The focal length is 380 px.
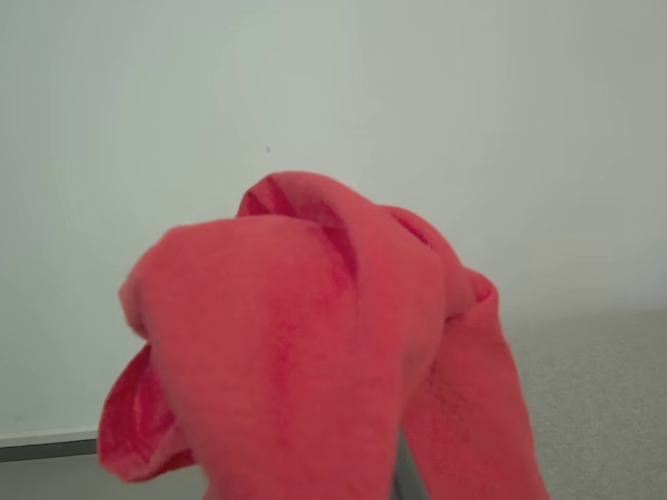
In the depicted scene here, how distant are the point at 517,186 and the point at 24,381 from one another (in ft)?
3.221

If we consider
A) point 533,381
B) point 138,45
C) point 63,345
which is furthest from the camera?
point 63,345

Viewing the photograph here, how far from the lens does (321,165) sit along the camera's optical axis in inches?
25.09

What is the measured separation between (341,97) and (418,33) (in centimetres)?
14.9

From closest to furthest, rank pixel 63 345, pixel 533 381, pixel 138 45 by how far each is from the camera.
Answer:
pixel 533 381 → pixel 138 45 → pixel 63 345

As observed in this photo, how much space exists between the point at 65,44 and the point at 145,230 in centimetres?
28.3

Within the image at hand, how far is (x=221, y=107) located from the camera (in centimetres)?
59.7

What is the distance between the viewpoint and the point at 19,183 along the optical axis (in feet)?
1.918

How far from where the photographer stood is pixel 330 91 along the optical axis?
24.00 inches

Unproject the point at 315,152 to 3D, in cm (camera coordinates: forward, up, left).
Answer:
(63.0, 15.8, 3.1)

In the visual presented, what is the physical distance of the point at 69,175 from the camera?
1.942ft

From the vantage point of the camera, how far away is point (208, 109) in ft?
1.956

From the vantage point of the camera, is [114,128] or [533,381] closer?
[533,381]

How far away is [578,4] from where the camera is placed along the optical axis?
61.9cm

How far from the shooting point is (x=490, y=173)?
67.5 cm

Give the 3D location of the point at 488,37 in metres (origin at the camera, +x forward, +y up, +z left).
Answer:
(0.617, 0.335, -0.244)

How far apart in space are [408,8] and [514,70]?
199 mm

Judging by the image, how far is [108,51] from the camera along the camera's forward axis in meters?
0.559

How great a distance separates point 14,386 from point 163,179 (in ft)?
1.638

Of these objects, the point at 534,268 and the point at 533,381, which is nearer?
the point at 533,381

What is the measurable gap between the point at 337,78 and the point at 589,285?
25.36 inches

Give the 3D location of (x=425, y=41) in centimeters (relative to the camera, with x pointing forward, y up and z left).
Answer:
(60.8, 32.2, -14.2)
